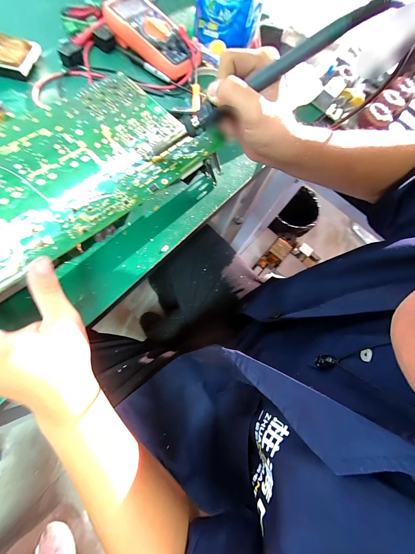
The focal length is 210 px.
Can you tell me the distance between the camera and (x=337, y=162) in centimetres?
28.6

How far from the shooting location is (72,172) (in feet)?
0.777

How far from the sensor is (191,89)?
368mm

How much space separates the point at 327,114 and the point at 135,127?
372 millimetres

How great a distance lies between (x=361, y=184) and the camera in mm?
323

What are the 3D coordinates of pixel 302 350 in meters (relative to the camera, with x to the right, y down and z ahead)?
(0.109, 0.087, 0.260)

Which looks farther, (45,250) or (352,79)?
(352,79)

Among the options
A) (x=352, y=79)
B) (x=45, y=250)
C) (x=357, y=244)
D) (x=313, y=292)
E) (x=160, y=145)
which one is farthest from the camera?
(x=357, y=244)

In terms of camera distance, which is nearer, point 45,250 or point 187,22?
point 45,250

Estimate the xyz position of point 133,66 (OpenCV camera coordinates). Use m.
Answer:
(-0.136, -0.375, 0.379)

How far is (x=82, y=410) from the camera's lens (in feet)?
0.572

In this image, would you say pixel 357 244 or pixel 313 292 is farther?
pixel 357 244

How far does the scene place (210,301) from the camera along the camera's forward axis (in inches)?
18.72

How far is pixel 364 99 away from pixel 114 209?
1.690 ft

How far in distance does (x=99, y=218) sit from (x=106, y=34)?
16.34 inches

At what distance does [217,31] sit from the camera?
0.359m

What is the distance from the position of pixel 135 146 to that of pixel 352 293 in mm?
295

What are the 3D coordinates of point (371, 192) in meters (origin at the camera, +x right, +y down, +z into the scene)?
(0.240, -0.124, 0.339)

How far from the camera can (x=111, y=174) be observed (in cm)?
24.0

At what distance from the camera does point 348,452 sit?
13.3 cm

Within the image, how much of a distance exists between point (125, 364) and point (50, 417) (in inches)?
10.62

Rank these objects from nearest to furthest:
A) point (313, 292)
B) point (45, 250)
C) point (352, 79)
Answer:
point (45, 250), point (313, 292), point (352, 79)

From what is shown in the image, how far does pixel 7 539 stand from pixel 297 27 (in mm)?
1692
